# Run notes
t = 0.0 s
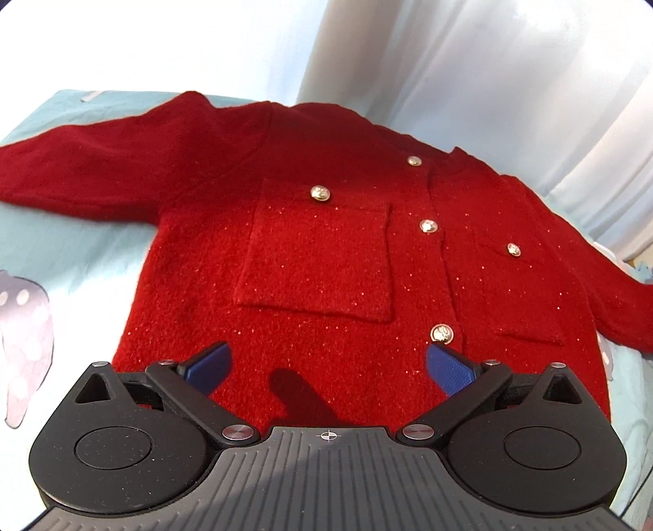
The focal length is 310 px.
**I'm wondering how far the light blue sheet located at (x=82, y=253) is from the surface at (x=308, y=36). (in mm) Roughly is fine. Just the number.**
384

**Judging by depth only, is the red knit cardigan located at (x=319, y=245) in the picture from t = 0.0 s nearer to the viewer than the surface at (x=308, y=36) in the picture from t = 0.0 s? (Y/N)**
Y

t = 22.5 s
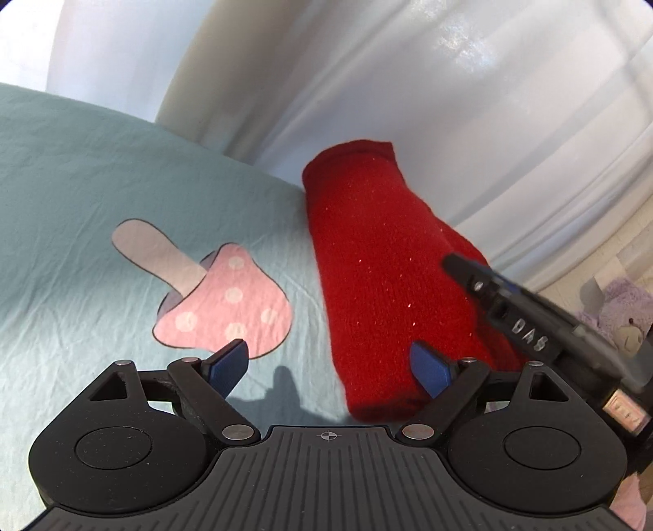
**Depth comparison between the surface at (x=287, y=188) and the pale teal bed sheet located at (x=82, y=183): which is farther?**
surface at (x=287, y=188)

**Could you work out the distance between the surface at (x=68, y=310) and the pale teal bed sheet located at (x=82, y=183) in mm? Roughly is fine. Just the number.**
118

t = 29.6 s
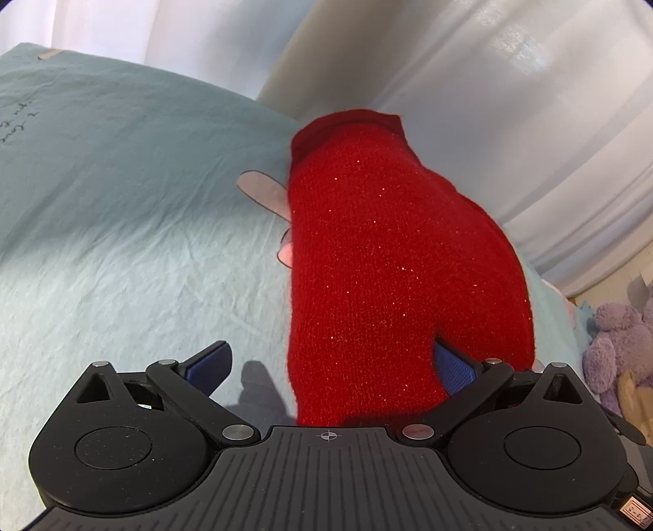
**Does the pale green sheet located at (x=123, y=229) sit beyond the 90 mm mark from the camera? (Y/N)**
Y

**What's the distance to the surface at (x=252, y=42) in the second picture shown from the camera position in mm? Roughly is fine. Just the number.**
238

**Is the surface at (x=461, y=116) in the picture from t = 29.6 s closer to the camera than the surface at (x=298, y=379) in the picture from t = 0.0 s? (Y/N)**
N

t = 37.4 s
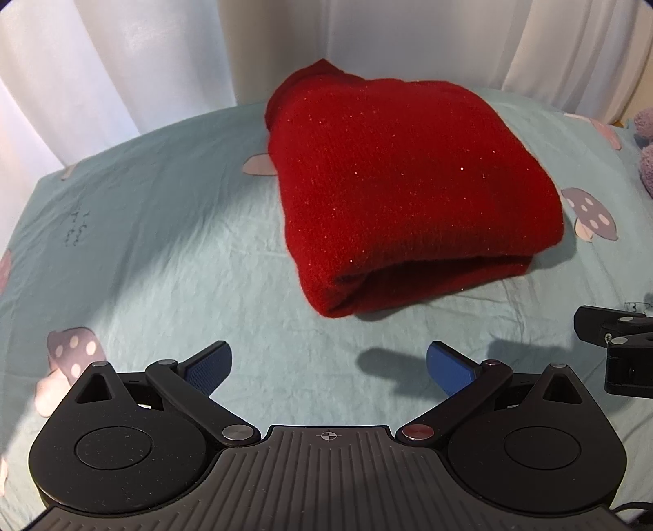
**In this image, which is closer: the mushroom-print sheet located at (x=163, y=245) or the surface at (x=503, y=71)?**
mushroom-print sheet located at (x=163, y=245)

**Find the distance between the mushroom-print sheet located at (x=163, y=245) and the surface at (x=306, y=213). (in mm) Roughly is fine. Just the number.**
198

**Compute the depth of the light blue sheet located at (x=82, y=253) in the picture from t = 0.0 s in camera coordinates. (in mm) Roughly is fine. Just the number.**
197

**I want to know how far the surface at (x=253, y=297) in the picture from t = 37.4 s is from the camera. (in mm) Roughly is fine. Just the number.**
258

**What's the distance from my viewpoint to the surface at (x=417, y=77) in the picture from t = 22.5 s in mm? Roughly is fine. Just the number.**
302

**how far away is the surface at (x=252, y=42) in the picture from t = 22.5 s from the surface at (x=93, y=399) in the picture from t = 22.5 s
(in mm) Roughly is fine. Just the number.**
322

